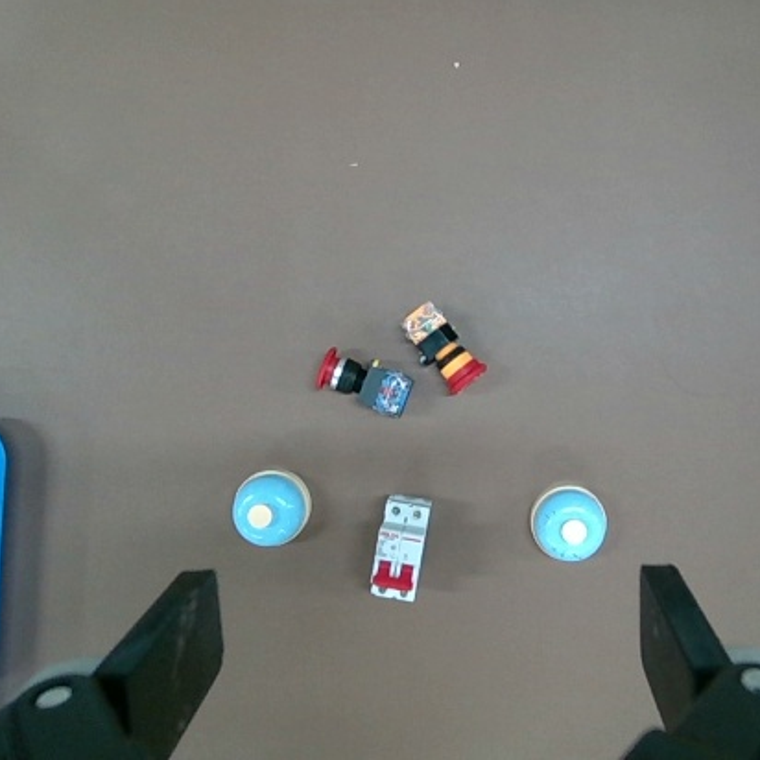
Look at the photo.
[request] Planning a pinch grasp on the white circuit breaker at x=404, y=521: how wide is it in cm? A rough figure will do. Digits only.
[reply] 4
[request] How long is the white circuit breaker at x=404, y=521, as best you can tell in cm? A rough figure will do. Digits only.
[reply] 8
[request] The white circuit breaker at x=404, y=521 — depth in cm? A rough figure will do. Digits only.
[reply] 57
